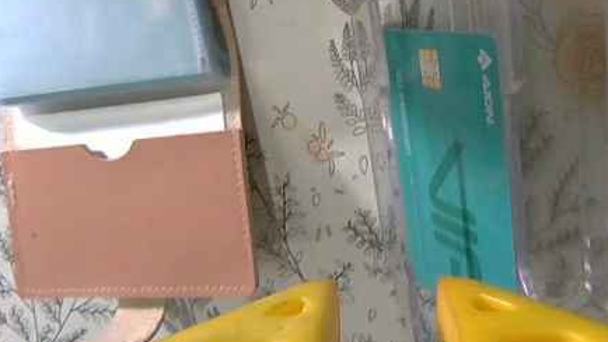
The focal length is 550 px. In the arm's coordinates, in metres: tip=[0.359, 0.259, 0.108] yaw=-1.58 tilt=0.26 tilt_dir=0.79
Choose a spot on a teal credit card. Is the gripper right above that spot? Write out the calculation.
Teal credit card: at (447, 108)
Spot straight below the gripper: (428, 159)
Gap right in the image ≈ 0.005 m
Gap up in the image ≈ 0.017 m
Image right, in the arm's axes = (cos(yaw), sin(yaw)) = (cos(-1.58), sin(-1.58)) = (-0.009, -1.000)
Image up, in the arm's axes = (-sin(yaw), cos(yaw)) = (1.000, -0.009)
Move = gap right * image right + gap up * image up = 0.005 * (-0.009, -1.000) + 0.017 * (1.000, -0.009) = (0.017, -0.005) m
New position = tip + move = (0.359, 0.259) + (0.017, -0.005) = (0.376, 0.254) m
Length of the move = sqrt(0.017^2 + (-0.005)^2) = 0.018 m
Lined up (within 0.02 m)? 0.018 < 0.02, so yes
